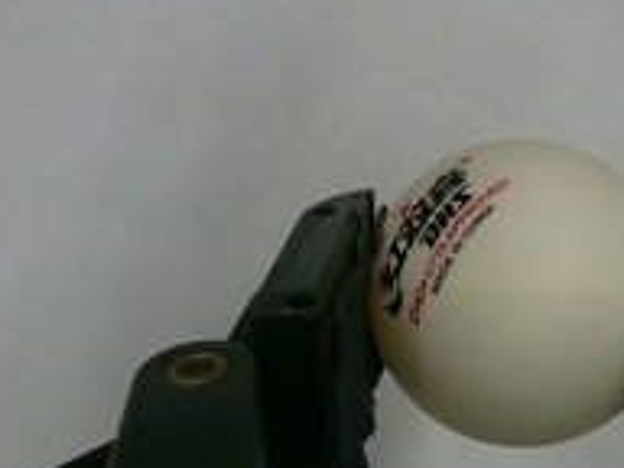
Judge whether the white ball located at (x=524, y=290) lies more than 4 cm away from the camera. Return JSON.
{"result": true}
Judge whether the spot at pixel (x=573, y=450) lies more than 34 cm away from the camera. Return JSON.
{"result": false}
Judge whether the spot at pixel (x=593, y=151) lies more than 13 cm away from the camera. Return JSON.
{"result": true}
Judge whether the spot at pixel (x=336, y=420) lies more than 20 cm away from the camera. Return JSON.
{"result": false}
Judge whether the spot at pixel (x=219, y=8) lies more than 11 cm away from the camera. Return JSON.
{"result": true}
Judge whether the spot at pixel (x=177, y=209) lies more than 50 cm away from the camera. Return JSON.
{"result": false}
